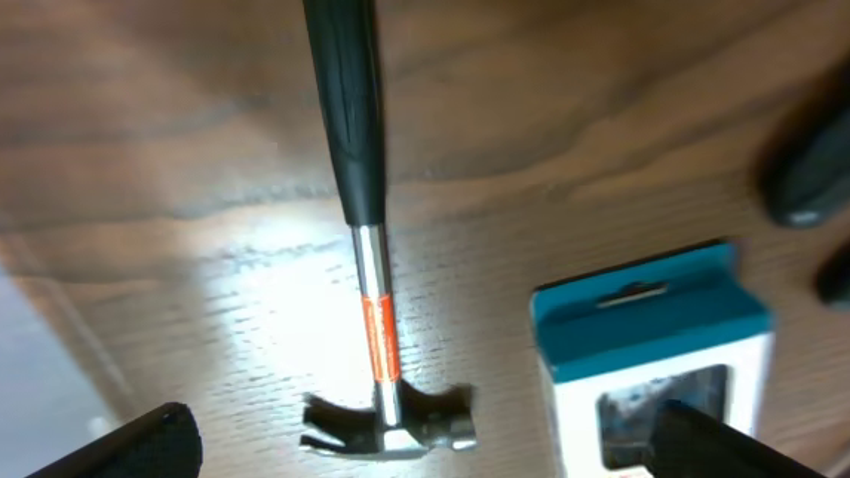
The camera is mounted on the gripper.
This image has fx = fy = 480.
Right now, the hammer is 9.4 cm from the gripper tips.
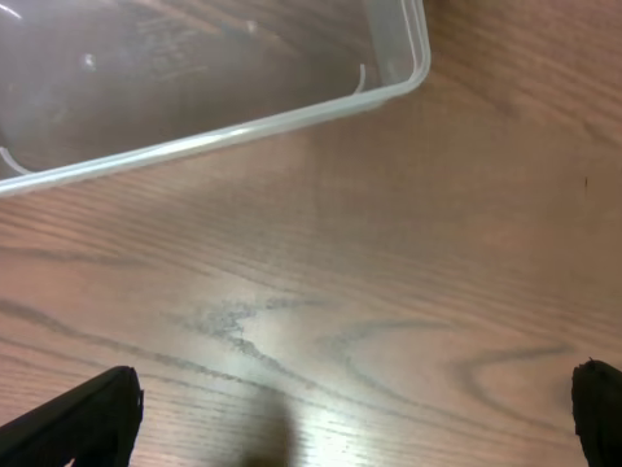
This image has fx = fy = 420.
Right now, the container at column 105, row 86 is 32.0 cm from the gripper tips.
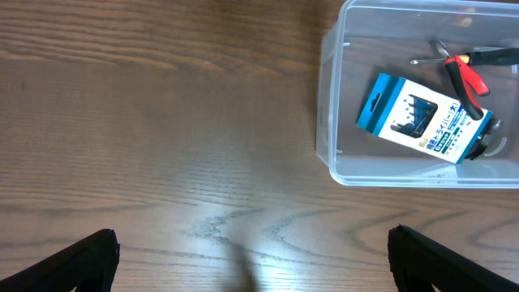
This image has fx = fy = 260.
Right now, the container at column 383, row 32 is 34.9 cm from the gripper tips.
